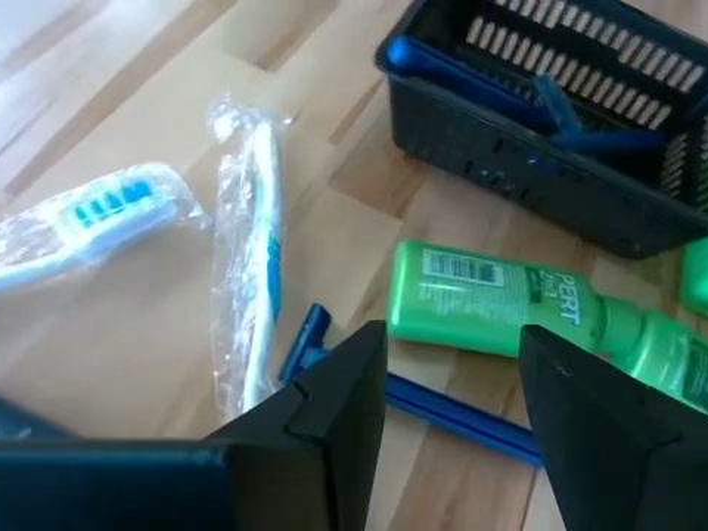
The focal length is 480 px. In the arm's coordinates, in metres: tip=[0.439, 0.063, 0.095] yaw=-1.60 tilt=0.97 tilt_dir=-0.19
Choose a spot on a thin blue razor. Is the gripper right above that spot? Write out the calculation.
Thin blue razor: pixel (453, 421)
Spot straight below the gripper: (390, 438)
Offset right in the picture ≈ 0.021 m
Offset up in the picture ≈ 0.006 m
Picture right, in the arm's axes = (cos(yaw), sin(yaw)) = (cos(-1.60), sin(-1.60)) = (-0.029, -1.000)
Picture up, in the arm's axes = (-sin(yaw), cos(yaw)) = (1.000, -0.029)
Move = offset right × picture right + offset up × picture up = 0.021 × (-0.029, -1.000) + 0.006 × (1.000, -0.029) = (0.005, -0.021) m
New position = tip + move = (0.439, 0.063) + (0.005, -0.021) = (0.444, 0.042) m
Length of the move = √(0.005² + (-0.021)²) = 0.022 m
Lined up (within 0.02 m)? 0.022 ≥ 0.02, so no
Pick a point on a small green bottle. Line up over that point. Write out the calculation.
Small green bottle: pixel (527, 309)
Spot straight below the gripper: (390, 438)
Offset right in the picture ≈ 0.044 m
Offset up in the picture ≈ 0.042 m
Picture right, in the arm's axes = (cos(yaw), sin(yaw)) = (cos(-1.60), sin(-1.60)) = (-0.029, -1.000)
Picture up, in the arm's axes = (-sin(yaw), cos(yaw)) = (1.000, -0.029)
Move = offset right × picture right + offset up × picture up = 0.044 × (-0.029, -1.000) + 0.042 × (1.000, -0.029) = (0.041, -0.045) m
New position = tip + move = (0.439, 0.063) + (0.041, -0.045) = (0.480, 0.018) m
Length of the move = √(0.041² + (-0.045)²) = 0.061 m
Lined up before moving (within 0.02 m)? 0.061 ≥ 0.02, so no
